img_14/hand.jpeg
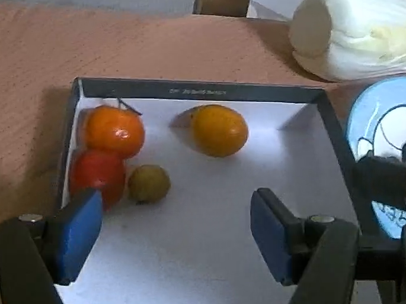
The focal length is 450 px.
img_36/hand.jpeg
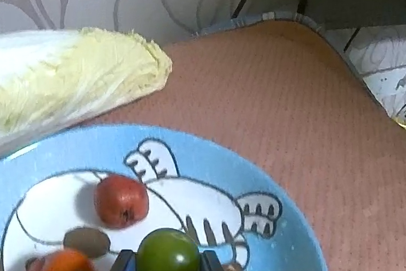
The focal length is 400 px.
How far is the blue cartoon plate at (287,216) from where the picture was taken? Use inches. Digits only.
8.2

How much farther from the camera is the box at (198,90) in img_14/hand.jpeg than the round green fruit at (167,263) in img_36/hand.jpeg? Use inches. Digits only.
5.8

